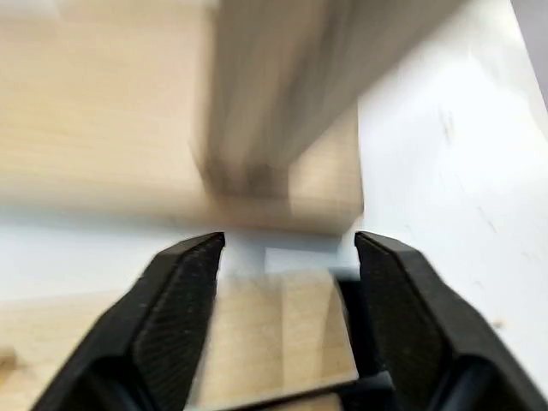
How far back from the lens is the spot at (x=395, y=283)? About 2.7 inches.
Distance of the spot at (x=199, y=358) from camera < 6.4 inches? Yes.
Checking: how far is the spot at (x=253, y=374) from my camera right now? About 3.6 inches.
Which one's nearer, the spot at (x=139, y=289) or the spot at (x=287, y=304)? The spot at (x=139, y=289).
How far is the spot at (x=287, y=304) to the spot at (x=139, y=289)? About 2.3 inches.
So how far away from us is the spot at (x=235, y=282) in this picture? About 4.2 inches.
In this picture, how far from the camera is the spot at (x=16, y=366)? About 3.2 inches.
